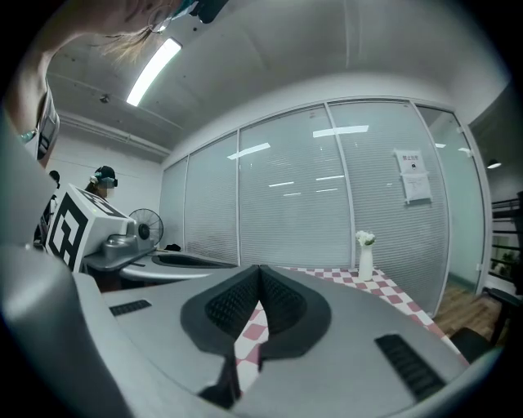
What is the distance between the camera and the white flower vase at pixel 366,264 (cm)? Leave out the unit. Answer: 59.7
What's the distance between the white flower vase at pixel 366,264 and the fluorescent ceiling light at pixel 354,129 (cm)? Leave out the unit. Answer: 116.0
